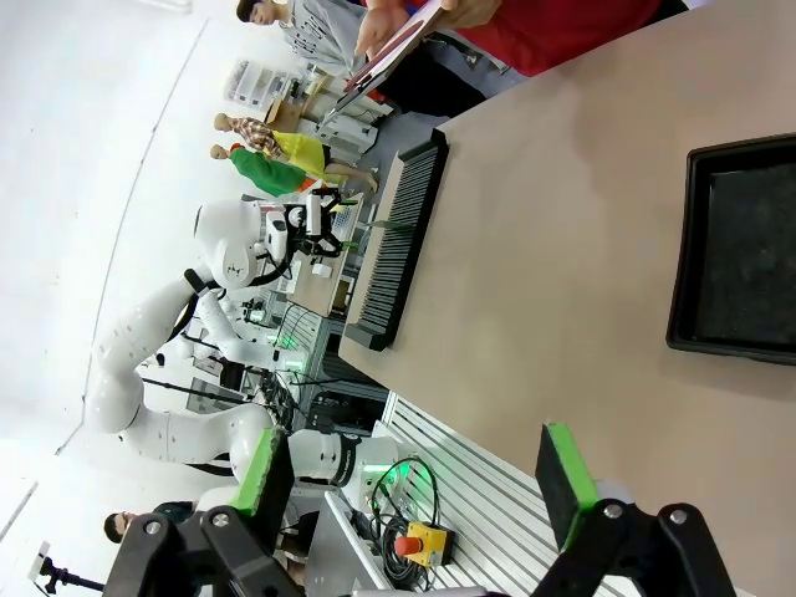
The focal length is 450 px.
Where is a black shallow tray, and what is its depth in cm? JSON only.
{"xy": [734, 304], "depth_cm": 30.1}
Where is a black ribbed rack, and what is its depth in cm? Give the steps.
Pixel: (374, 330)
Edge pixels: (366, 346), (431, 133)
Apparent size = √((431 - 366)² + (346 - 133)²) = 223 px
Real size ≈ 47.5 cm
Depth = focal length × real size / apparent size = 450 × 47.5 / 223 = 95.9 cm
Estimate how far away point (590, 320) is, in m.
0.467
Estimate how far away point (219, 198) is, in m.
4.919
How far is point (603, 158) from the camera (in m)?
0.501
